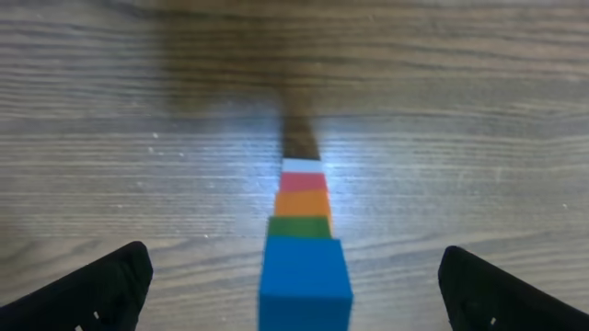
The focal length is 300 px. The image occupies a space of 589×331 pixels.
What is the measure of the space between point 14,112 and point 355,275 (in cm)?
26.2

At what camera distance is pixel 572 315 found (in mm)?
63

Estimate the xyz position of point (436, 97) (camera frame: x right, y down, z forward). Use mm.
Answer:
(90, -45, 188)

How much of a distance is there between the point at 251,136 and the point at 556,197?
0.719 feet

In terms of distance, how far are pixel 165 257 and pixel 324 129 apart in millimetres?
156

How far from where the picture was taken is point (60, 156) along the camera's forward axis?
0.202 m

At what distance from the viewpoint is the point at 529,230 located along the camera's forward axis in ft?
0.731

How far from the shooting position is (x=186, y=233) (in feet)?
0.733

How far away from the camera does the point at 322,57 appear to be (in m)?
0.180

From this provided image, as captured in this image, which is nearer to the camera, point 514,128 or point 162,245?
point 514,128

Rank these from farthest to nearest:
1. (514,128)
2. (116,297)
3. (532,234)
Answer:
(532,234), (514,128), (116,297)

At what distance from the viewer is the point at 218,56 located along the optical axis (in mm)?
180

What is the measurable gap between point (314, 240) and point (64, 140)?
18.7cm

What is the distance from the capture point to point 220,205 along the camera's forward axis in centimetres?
21.5

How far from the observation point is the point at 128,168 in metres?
0.205

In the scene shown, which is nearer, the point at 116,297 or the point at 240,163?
the point at 116,297

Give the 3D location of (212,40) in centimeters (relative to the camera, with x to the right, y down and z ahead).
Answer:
(-4.8, -7.6, 17.7)

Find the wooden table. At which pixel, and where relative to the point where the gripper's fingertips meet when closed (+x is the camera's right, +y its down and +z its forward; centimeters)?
(479, 130), offset (12.1, -5.6, 9.6)
